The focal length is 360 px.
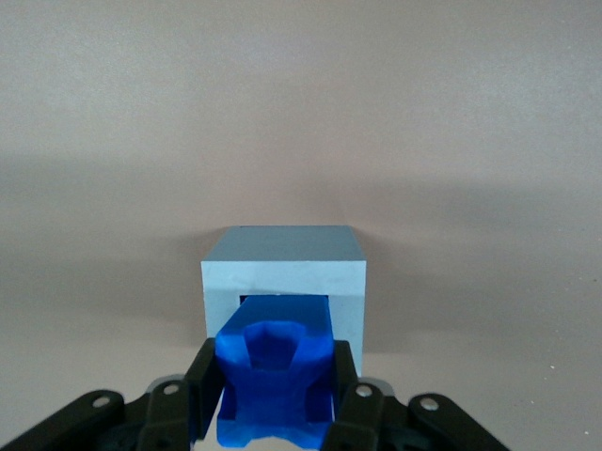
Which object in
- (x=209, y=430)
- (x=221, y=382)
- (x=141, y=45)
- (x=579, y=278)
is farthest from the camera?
(x=209, y=430)

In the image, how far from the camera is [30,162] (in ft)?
0.83

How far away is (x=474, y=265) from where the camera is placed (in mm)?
278

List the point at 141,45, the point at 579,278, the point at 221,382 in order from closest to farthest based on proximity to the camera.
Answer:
1. the point at 221,382
2. the point at 141,45
3. the point at 579,278

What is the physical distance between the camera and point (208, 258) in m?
0.20

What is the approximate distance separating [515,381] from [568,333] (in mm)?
58

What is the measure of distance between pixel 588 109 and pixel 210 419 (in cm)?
30.2

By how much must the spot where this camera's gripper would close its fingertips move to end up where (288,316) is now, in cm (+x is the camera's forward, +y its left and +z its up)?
(0.2, -0.2, 1.4)

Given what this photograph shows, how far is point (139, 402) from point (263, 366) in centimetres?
4.4

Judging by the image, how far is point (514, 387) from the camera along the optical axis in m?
0.31

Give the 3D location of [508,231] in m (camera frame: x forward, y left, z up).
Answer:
(0.272, -0.154, -0.004)

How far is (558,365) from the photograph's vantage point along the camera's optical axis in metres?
0.30

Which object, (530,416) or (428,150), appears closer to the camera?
(428,150)

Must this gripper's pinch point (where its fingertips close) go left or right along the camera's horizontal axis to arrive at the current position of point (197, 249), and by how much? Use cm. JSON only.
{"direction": "left", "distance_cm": 7.1}

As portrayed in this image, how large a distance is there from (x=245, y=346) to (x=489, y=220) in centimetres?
21.5

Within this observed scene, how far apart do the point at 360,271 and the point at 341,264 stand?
1.1 centimetres

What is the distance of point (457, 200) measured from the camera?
266mm

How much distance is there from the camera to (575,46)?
0.24m

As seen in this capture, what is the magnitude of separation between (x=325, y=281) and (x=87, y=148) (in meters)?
0.19

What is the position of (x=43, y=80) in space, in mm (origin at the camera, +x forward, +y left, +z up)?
(241, 176, 98)

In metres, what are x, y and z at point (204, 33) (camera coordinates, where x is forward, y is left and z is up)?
(0.235, 0.066, 0.126)

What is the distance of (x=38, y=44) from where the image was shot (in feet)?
0.77

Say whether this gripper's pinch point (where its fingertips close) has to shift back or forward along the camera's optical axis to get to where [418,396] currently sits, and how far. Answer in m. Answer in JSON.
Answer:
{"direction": "back", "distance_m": 0.049}

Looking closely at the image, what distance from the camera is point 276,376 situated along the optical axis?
129 millimetres

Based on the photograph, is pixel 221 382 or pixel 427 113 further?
pixel 427 113

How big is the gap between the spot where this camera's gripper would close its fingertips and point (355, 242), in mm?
92
